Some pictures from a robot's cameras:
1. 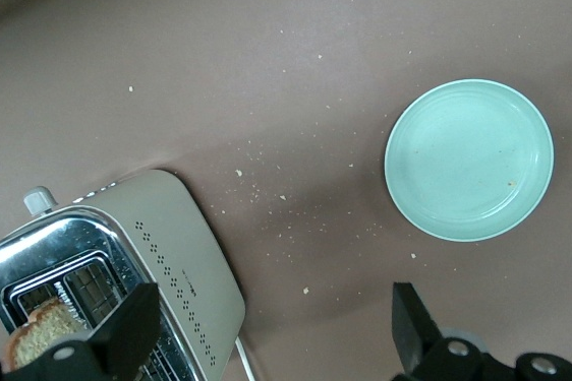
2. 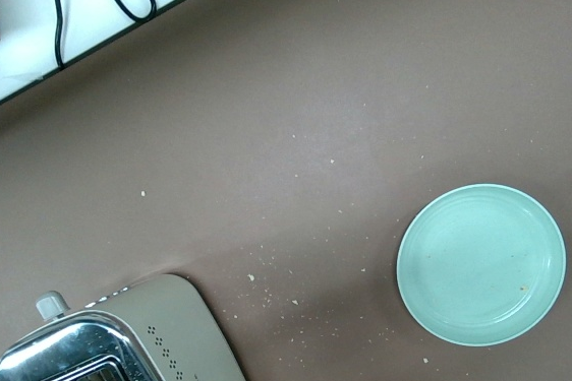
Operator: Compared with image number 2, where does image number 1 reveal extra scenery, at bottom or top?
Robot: Bottom.
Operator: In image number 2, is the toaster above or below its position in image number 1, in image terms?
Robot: Below.
